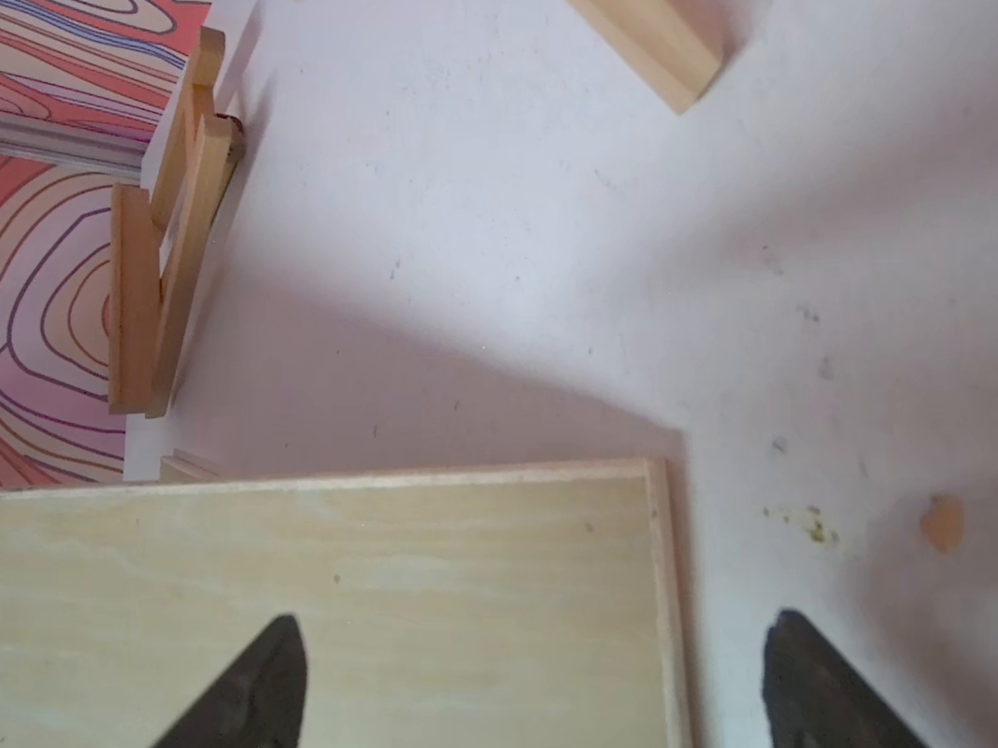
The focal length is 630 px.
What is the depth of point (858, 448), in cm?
10.7
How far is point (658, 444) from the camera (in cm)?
13.9
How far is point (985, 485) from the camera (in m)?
0.093
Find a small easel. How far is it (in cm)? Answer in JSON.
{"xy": [150, 351], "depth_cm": 49.5}
